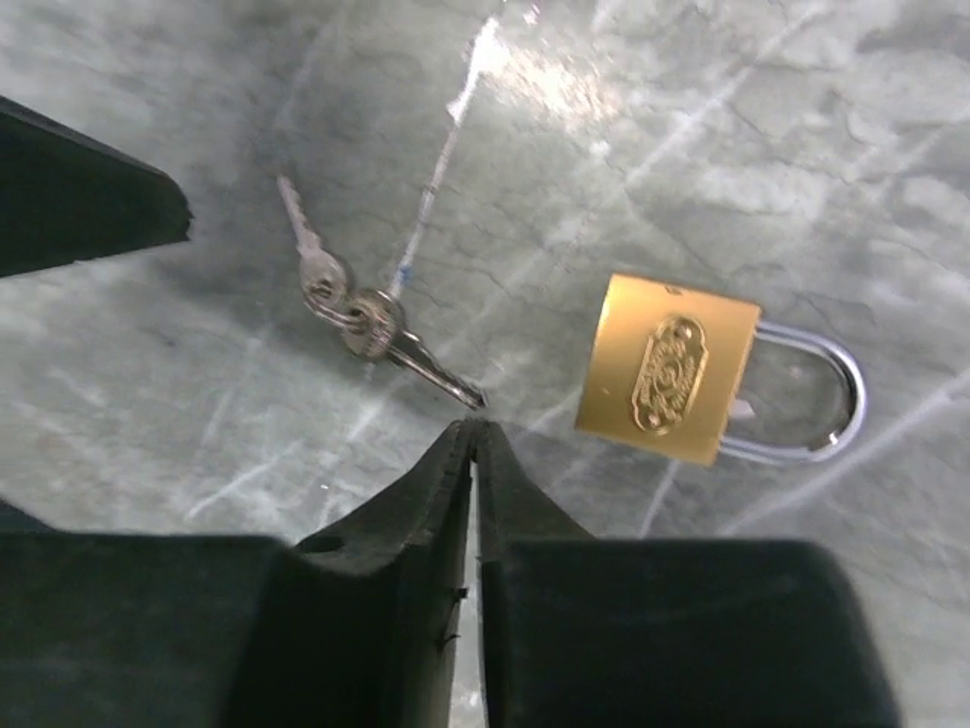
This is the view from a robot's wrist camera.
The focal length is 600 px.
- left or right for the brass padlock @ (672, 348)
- right
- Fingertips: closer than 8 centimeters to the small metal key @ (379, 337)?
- yep
